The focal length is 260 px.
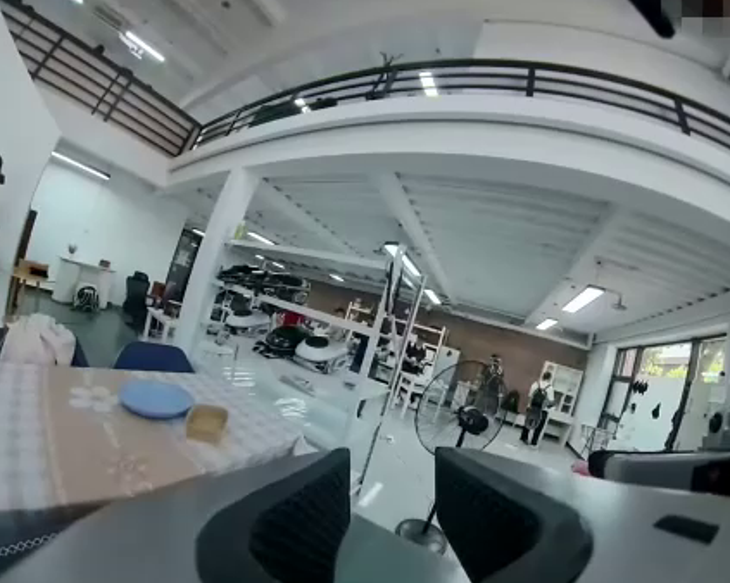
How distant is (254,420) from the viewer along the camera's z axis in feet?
2.719

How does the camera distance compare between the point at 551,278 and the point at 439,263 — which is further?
the point at 439,263

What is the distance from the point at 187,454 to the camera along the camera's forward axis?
0.510 metres

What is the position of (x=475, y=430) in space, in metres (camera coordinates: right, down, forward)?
(0.718, 0.905, 1.453)

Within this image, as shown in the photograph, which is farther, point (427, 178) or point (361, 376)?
point (427, 178)

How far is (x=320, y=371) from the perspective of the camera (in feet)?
5.930

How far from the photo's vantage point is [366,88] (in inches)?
98.97

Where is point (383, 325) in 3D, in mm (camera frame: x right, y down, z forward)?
(113, 200, 1537)

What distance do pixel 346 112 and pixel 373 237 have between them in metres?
2.466

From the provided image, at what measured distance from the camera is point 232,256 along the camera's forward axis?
269.0 centimetres

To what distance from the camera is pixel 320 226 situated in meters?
4.574

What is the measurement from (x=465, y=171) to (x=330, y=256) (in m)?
1.112

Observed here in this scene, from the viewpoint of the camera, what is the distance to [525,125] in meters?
1.361

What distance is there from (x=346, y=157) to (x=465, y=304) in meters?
3.964

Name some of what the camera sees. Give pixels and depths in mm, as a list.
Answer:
- container [206, 420]: 699 mm

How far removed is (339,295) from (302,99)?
344.4 cm

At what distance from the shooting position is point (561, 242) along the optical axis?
2.338m

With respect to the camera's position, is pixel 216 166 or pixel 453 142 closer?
pixel 453 142
